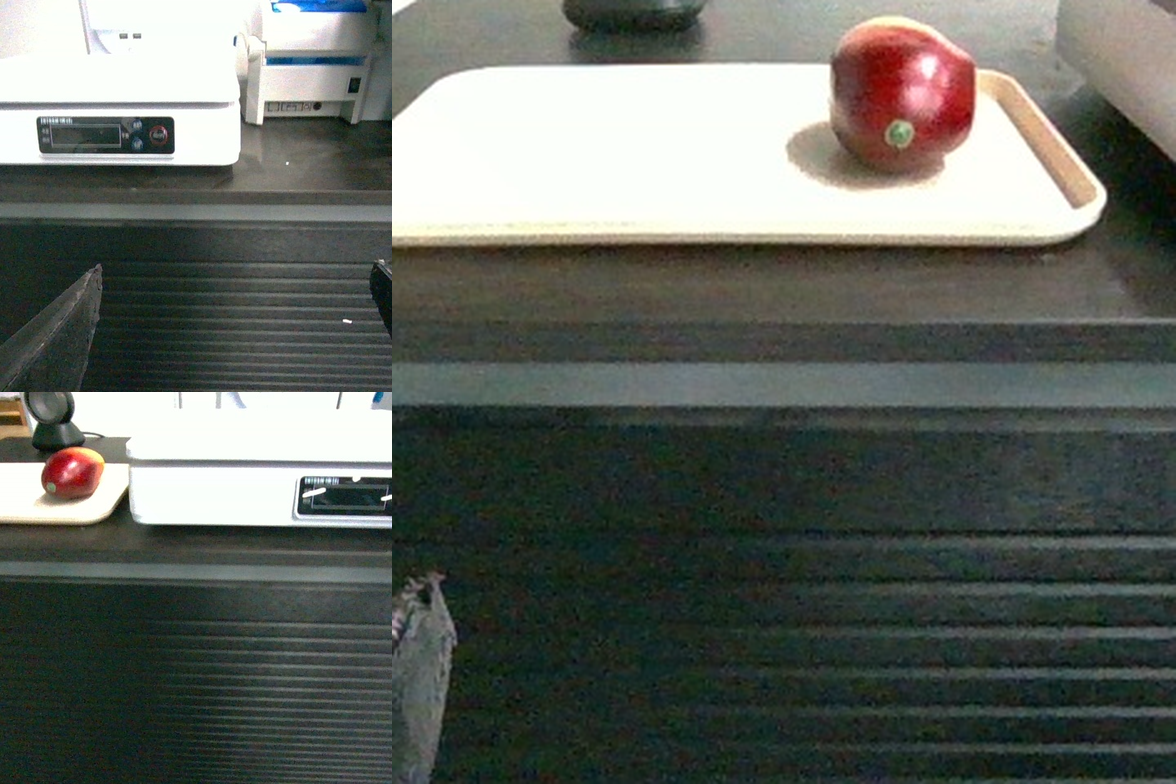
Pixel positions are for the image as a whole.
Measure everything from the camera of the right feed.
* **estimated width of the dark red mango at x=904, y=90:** 2.3 inches
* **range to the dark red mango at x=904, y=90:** 15.8 inches
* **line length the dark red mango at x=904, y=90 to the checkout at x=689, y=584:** 8.3 inches
